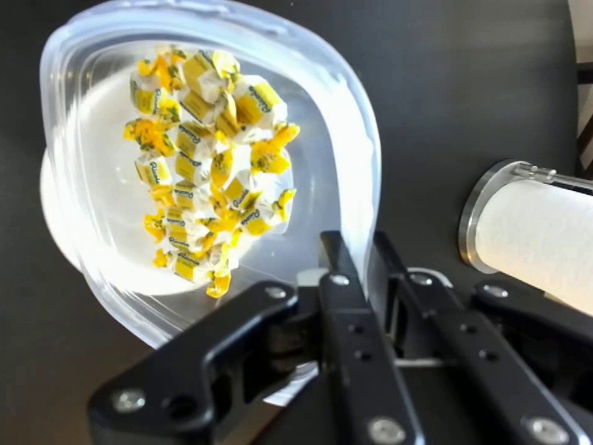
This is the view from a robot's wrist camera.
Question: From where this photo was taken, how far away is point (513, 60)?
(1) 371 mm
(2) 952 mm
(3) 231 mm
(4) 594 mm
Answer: 4

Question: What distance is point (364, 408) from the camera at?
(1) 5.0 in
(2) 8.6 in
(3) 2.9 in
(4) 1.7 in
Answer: 3

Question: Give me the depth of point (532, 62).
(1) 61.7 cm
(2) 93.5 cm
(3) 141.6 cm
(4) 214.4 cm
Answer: 1

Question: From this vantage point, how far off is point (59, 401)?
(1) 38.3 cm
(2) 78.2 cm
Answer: 1

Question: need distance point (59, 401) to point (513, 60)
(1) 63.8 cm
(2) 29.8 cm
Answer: 1

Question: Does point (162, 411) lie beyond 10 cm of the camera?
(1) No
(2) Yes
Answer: 1

